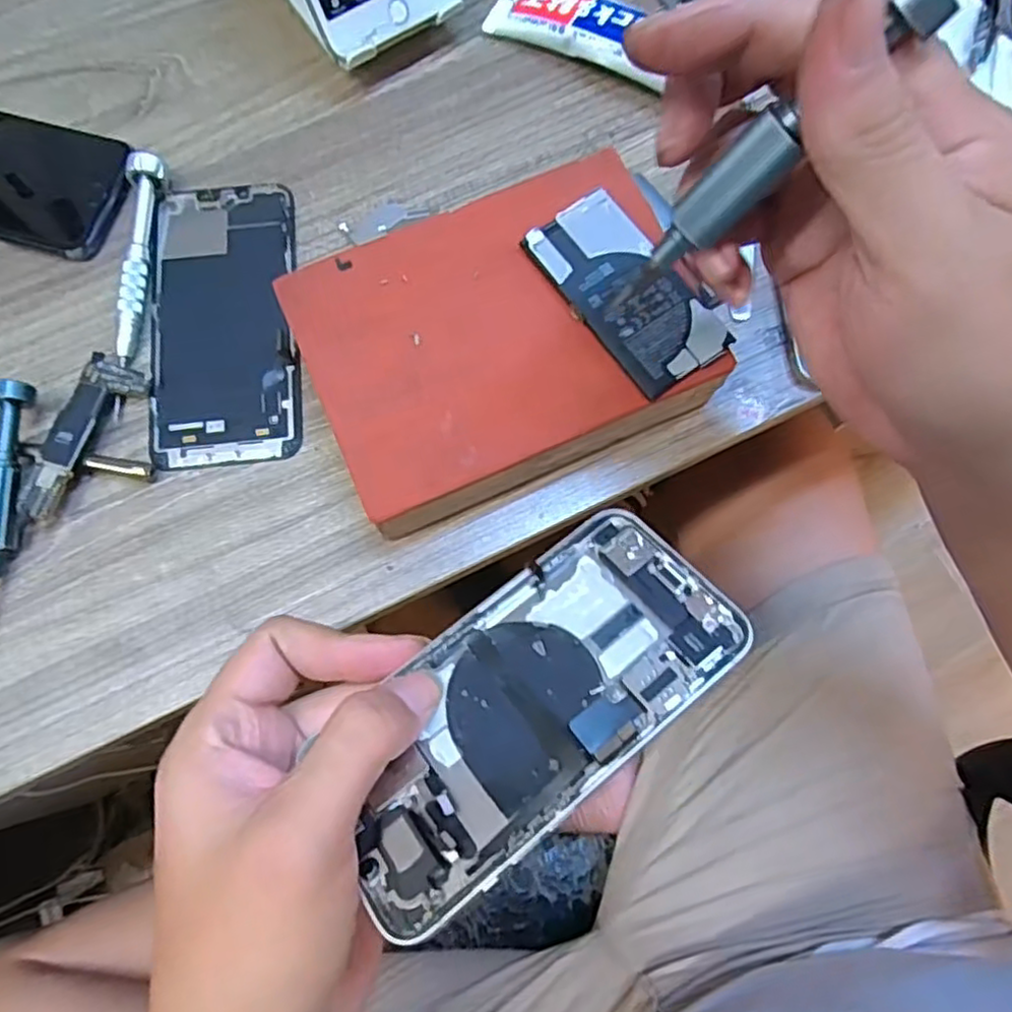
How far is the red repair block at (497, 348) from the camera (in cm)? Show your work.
Edges: (312, 381), (662, 231)
Real span ≈ 16.6 cm
Span in the image = sqrt((662 - 312)^2 + (381 - 231)^2) = 381 px
Focal length ≈ 690 px
Depth = focal length * real span / span in the image = 690 * 16.6 / 381 = 30.1 cm
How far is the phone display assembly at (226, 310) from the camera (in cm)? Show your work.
Edges: (217, 188), (227, 466)
Real span ≈ 13.1 cm
Span in the image = sqrt((227 - 217)^2 + (466 - 188)^2) = 278 px
Depth = focal length * real span / span in the image = 690 * 13.1 / 278 = 32.5 cm
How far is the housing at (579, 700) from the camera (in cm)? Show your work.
Edges: (362, 900), (710, 582)
Real span ≈ 15.7 cm
Span in the image = sqrt((710 - 362)^2 + (900 - 582)^2) = 471 px
Depth = focal length * real span / span in the image = 690 * 15.7 / 471 = 23.0 cm
